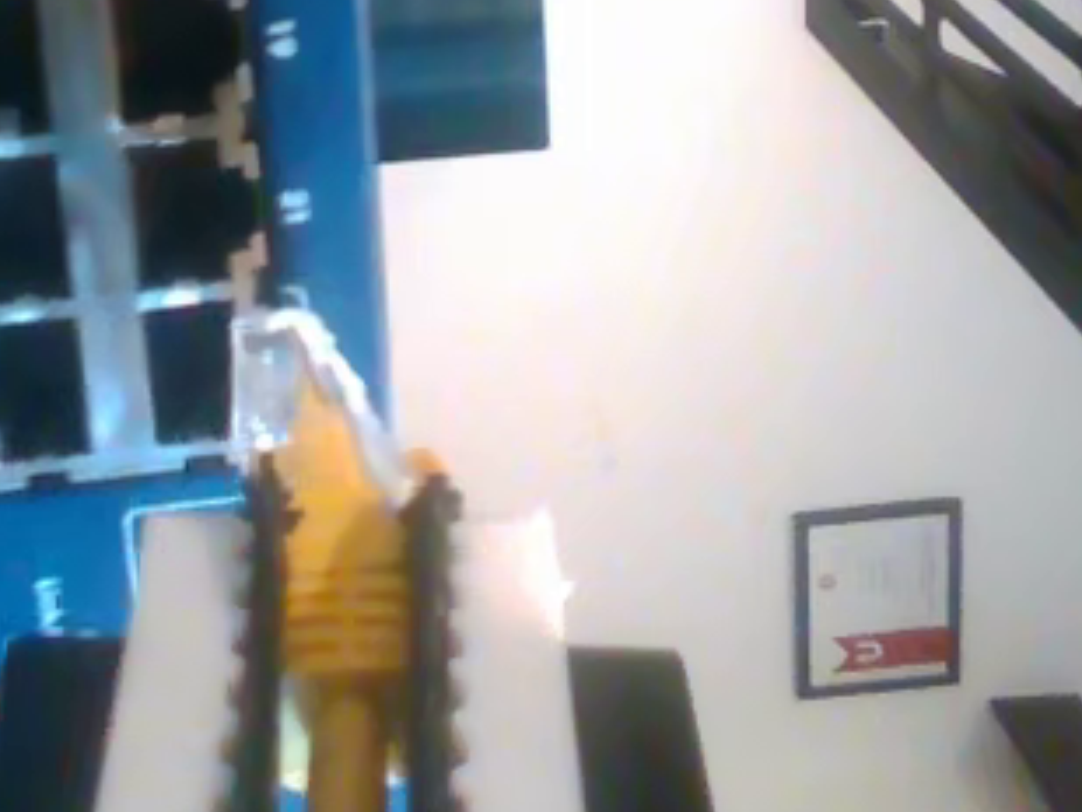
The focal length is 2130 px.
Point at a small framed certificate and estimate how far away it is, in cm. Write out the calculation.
Pixel: (877, 568)
Endpoints: (877, 510), (880, 692)
Apparent size = √((880 - 877)² + (692 - 510)²) = 182 px
Actual size ≈ 34.3 cm
Depth = focal length × actual size / apparent size = 2130 × 34.3 / 182 = 401.4 cm
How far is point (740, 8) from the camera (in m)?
3.048
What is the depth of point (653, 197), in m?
3.131
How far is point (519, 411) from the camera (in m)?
3.246
